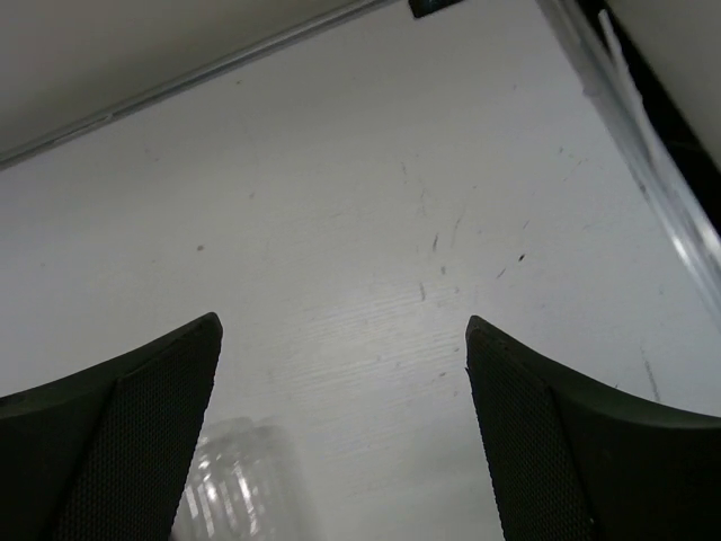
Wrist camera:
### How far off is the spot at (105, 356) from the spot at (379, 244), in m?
Straight line: 0.292 m.

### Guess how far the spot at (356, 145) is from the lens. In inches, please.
That's 16.9 in.

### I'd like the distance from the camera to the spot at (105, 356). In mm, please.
It's about 432 mm away.

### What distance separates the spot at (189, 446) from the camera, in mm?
The camera is 123 mm from the spot at (189, 446).

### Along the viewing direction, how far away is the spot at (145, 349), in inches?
It's 4.3 in away.

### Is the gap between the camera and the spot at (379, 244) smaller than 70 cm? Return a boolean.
True

